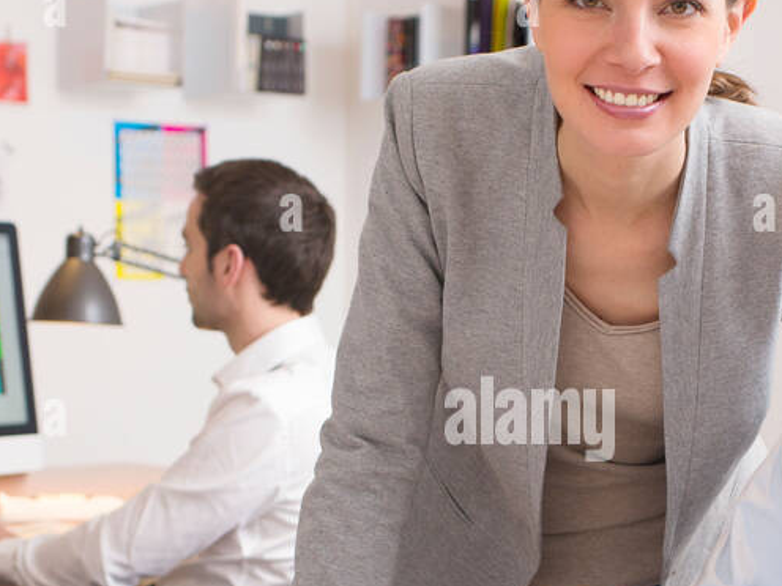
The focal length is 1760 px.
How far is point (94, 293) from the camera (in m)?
3.488
